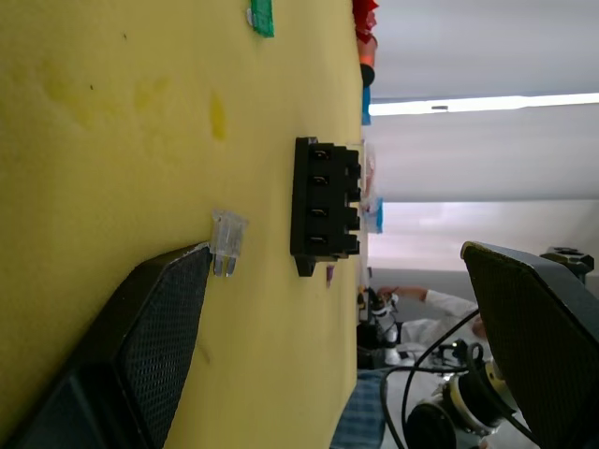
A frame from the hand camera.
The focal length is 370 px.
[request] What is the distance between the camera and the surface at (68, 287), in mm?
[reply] I'd say 62 millimetres.
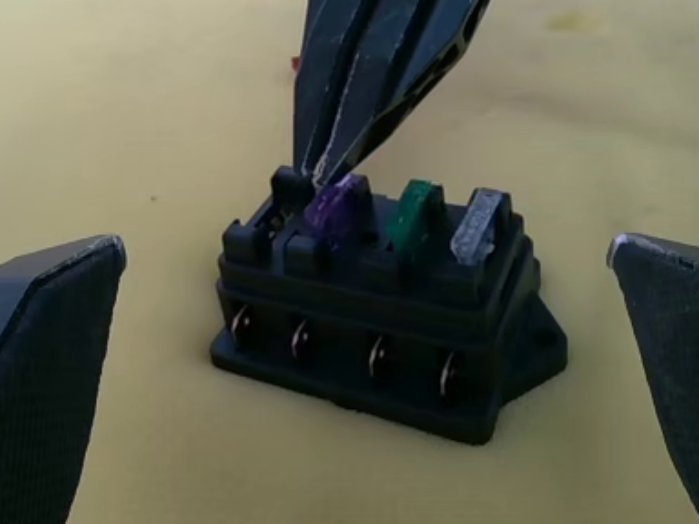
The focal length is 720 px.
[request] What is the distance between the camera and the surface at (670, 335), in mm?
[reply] I'd say 92 millimetres.
